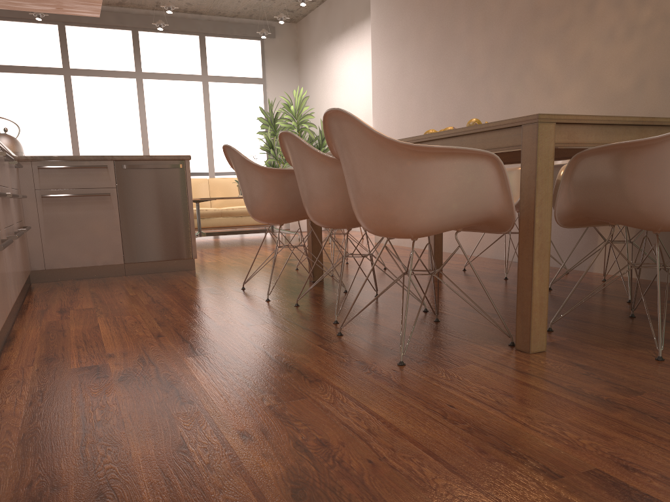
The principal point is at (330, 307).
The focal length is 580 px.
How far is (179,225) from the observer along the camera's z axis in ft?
14.9

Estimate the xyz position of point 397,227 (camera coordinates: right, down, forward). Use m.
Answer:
(0.23, -0.28, 1.99)

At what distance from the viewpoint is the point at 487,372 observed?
1.84 meters

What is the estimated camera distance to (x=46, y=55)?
8363mm

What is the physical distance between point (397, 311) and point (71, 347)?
1.46 metres

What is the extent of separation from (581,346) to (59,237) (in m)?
3.64

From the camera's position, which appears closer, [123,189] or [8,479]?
[8,479]

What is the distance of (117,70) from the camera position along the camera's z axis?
8765 millimetres

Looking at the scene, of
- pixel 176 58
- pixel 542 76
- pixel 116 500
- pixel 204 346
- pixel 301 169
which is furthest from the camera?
pixel 176 58

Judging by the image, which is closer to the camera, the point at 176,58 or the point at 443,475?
the point at 443,475

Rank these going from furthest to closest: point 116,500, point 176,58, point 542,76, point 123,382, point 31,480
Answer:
point 176,58, point 542,76, point 123,382, point 31,480, point 116,500

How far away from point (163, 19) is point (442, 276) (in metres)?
7.32

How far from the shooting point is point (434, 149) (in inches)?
71.3

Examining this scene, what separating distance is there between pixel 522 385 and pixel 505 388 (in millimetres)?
59

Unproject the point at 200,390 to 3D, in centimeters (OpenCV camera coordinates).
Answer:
(-40, 26, 176)

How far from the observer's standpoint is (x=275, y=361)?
2043 mm

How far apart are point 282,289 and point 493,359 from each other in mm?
1831

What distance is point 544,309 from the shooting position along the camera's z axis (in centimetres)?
203

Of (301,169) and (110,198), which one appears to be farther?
(110,198)

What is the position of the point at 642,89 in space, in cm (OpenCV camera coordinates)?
(183, -128, 339)

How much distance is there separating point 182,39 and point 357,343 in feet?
27.7

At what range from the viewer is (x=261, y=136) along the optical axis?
9834mm

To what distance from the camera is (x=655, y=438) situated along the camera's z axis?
4.37 ft
